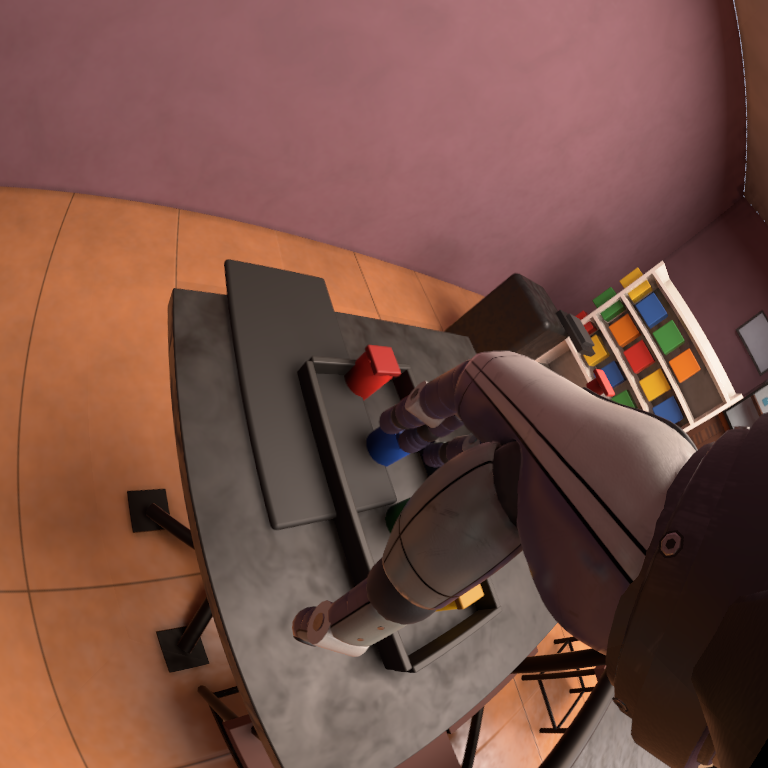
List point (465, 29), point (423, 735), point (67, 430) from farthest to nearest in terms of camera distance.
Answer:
point (465, 29) > point (67, 430) > point (423, 735)

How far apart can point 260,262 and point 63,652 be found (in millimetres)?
1731

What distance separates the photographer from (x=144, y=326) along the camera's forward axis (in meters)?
1.152

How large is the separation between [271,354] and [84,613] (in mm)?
938

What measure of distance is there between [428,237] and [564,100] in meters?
1.256

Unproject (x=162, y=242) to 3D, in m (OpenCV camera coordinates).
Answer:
(-0.965, -0.616, 1.368)

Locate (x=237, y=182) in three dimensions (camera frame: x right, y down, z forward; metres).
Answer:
(-0.697, -0.959, 1.527)

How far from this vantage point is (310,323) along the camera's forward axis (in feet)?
1.381

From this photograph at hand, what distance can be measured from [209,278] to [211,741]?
1.668 metres

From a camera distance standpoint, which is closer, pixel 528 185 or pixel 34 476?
pixel 34 476

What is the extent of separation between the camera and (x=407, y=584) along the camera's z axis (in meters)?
0.085

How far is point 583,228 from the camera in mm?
2698

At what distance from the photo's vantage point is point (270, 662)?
0.722 feet

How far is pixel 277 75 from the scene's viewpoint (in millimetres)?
1114

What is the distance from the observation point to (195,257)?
4.757 feet

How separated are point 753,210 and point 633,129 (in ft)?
9.622

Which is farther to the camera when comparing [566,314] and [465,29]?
[566,314]

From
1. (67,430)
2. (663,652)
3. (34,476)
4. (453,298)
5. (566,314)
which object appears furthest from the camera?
(453,298)

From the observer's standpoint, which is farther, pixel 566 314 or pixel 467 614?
pixel 566 314

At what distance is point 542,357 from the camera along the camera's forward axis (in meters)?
3.078

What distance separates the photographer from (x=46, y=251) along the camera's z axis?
3.191ft

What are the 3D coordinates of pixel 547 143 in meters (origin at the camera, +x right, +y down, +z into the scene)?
(0.985, -1.448, 1.802)

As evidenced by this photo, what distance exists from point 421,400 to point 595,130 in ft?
8.573
